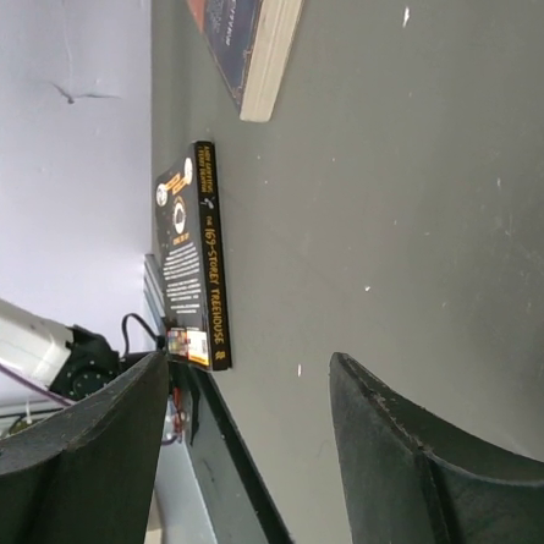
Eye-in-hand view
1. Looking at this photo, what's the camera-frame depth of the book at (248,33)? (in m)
0.26
